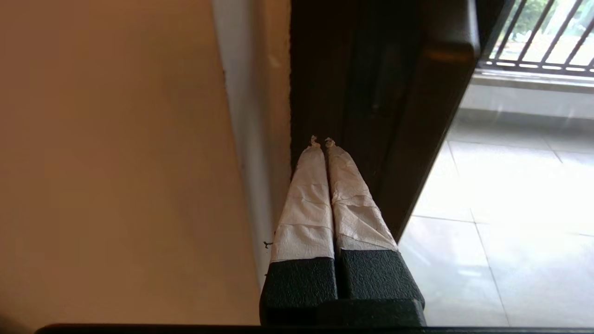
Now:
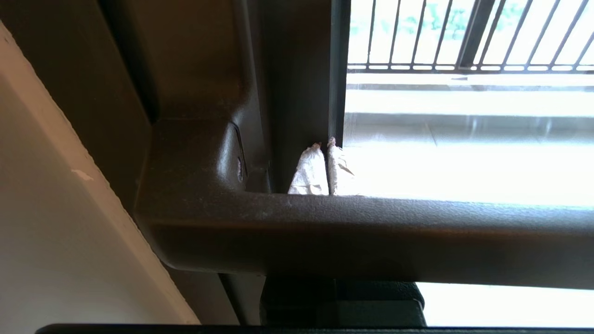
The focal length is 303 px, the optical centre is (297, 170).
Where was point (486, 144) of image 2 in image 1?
[507, 139]
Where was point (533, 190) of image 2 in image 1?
[551, 187]
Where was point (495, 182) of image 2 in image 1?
[514, 176]
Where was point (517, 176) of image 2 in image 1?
[535, 173]
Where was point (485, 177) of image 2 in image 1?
[504, 171]
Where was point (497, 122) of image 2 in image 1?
[521, 118]
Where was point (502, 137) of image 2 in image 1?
[524, 133]
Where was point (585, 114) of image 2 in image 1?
out of view
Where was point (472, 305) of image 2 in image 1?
[482, 286]
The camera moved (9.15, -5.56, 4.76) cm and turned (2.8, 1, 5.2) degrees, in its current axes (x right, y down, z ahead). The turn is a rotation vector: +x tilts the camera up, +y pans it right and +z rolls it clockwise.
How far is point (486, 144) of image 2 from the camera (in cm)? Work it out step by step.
In image 1: (507, 139)
Lens distortion: small
Corrected for the turn = (507, 139) rotated by (-2.8, -1, -5.2) degrees = (495, 136)
Parallax in x = 495 - 486 = 9 px, too small to triangulate
Depth by eye: about 179.4 cm
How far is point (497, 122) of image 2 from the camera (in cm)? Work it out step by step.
In image 1: (521, 118)
Lens distortion: small
Corrected for the turn = (521, 118) rotated by (-2.8, -1, -5.2) degrees = (506, 114)
Parallax in x = 506 - 497 = 9 px, too small to triangulate
Depth by eye: about 190.7 cm
